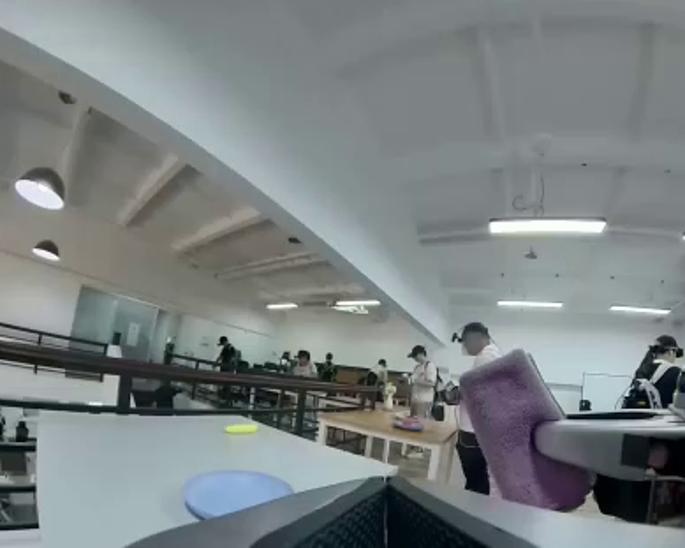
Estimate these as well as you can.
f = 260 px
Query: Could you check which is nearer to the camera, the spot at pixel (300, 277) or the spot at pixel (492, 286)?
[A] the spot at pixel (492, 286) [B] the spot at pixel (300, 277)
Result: [A]
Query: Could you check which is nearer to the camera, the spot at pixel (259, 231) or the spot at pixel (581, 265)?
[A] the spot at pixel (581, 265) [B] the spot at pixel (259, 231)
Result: [A]
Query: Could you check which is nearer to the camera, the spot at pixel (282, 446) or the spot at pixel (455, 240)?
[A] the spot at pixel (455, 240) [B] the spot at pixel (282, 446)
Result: [B]
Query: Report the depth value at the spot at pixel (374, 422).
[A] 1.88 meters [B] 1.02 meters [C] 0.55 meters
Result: [A]
